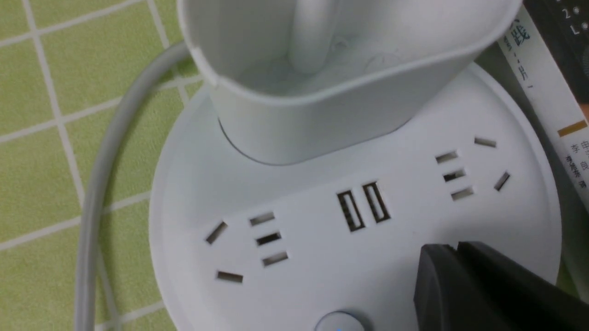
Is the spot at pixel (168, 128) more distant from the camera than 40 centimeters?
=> No
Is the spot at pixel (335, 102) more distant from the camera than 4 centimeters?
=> Yes
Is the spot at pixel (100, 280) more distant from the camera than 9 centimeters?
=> Yes
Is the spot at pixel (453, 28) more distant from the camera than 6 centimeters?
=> Yes
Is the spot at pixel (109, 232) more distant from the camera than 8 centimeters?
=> Yes
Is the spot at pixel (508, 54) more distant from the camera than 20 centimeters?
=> No
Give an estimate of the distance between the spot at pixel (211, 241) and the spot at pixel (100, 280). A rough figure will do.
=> 5 centimeters
